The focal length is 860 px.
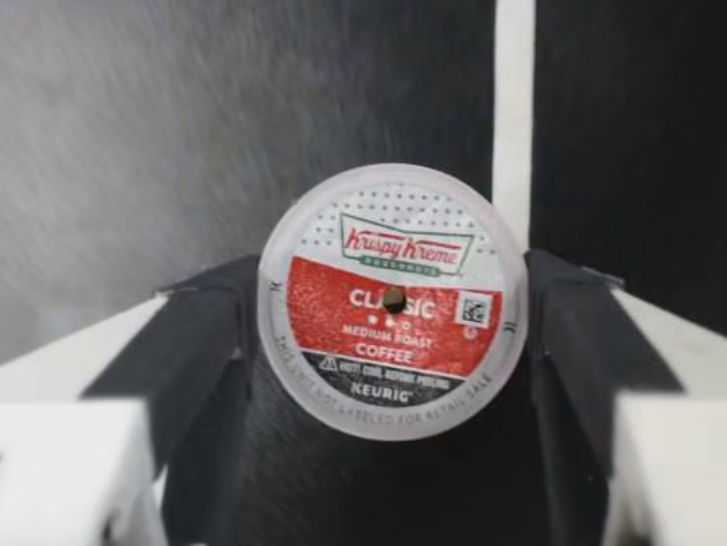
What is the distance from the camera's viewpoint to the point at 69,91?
213 mm

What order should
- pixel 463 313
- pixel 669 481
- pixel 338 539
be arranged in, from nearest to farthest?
pixel 669 481, pixel 463 313, pixel 338 539

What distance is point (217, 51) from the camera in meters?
0.211

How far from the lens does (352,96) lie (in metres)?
0.208

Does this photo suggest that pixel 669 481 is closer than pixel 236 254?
Yes

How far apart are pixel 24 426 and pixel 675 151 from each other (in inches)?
6.77

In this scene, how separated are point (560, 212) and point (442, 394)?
0.314 feet

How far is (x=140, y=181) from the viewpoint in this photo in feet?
0.688

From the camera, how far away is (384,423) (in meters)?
0.120

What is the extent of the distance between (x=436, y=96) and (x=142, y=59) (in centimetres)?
7.3

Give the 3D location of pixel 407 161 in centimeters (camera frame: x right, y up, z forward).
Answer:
(1.0, 2.7, 20.6)

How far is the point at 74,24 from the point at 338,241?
0.127 m

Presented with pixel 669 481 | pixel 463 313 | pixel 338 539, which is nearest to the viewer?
pixel 669 481

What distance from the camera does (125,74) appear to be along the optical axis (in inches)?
8.34

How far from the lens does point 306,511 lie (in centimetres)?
20.2

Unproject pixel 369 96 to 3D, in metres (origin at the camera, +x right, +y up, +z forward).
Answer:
(0.001, 0.043, 0.208)

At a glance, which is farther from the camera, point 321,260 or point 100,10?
point 100,10

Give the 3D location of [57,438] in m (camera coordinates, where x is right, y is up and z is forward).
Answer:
(-0.024, -0.013, 0.067)

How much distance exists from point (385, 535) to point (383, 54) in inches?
4.51

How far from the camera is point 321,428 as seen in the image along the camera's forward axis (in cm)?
20.3

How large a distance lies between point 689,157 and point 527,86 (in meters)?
0.042

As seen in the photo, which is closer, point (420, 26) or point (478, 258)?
point (478, 258)

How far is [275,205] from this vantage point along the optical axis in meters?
0.207
